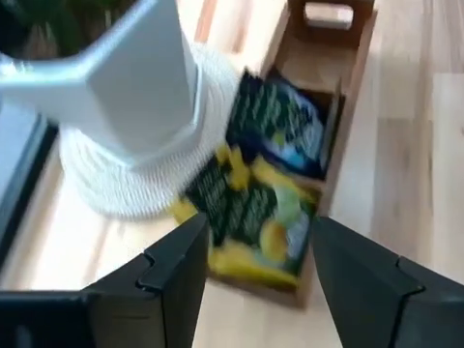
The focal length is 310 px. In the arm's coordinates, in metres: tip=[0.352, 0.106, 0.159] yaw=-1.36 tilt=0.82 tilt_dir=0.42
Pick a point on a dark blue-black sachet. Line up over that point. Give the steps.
Dark blue-black sachet: pixel (279, 122)
Where the gripper would land: (291, 275)
Gap right in the image ≈ 0.001 m
Gap up in the image ≈ 0.104 m
Image right, in the arm's axes = (cos(yaw), sin(yaw)) = (cos(-1.36), sin(-1.36)) = (0.209, -0.978)
Image up, in the arm's axes = (-sin(yaw), cos(yaw)) = (0.978, 0.209)
Move = gap right · image right + gap up · image up = 0.001 · (0.209, -0.978) + 0.104 · (0.978, 0.209) = (0.102, 0.021) m
New position = tip + move = (0.352, 0.106) + (0.102, 0.021) = (0.454, 0.127) m
Length of the move = √(0.102² + 0.021²) = 0.104 m
Already lined up (within 0.02 m)? 0.104 ≥ 0.02, so no
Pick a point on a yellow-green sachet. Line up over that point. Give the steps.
Yellow-green sachet: pixel (255, 217)
Where the gripper would land: (291, 275)
Gap right in the image ≈ -0.019 m
Gap up in the image ≈ 0.032 m
Image right, in the arm's axes = (cos(yaw), sin(yaw)) = (cos(-1.36), sin(-1.36)) = (0.209, -0.978)
Image up, in the arm's axes = (-sin(yaw), cos(yaw)) = (0.978, 0.209)
Move = gap right · image right + gap up · image up = -0.019 · (0.209, -0.978) + 0.032 · (0.978, 0.209) = (0.027, 0.025) m
New position = tip + move = (0.352, 0.106) + (0.027, 0.025) = (0.379, 0.131) m
Length of the move = √(0.027² + 0.025²) = 0.037 m
Already lined up (within 0.02 m)? 0.037 ≥ 0.02, so no
